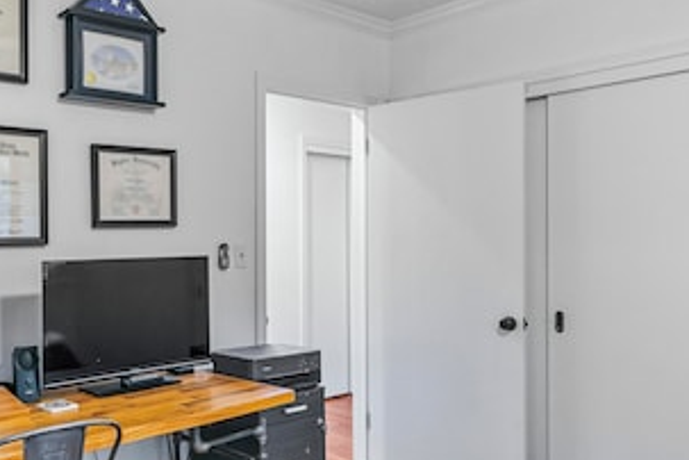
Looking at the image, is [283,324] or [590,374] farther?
[283,324]

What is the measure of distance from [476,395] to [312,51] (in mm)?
1981

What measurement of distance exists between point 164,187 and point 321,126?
108 inches

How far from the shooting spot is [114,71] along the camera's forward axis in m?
2.73

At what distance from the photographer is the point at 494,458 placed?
143 inches

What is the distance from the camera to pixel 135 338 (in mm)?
2548

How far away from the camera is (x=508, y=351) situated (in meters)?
3.62

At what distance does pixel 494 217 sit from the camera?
3.67 metres

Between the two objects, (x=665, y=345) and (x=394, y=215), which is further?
(x=394, y=215)

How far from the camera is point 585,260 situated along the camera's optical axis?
359 cm

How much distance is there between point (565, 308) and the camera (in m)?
3.66

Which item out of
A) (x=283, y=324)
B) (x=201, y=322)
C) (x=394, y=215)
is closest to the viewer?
(x=201, y=322)

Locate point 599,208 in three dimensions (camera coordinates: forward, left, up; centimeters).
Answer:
(356, -115, 10)

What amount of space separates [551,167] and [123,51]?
2.18m

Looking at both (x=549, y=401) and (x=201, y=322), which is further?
(x=549, y=401)

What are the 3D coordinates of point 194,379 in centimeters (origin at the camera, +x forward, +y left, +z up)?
(275, 62, -62)

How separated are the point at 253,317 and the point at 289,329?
195 centimetres

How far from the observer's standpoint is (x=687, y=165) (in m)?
3.33

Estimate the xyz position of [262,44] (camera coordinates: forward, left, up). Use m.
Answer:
(3.44, 0.43, 0.94)

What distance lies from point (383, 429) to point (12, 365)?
2284mm

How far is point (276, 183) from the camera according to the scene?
527cm

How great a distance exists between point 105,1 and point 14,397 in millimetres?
1621

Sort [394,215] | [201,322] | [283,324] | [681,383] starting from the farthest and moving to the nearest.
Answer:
[283,324]
[394,215]
[681,383]
[201,322]
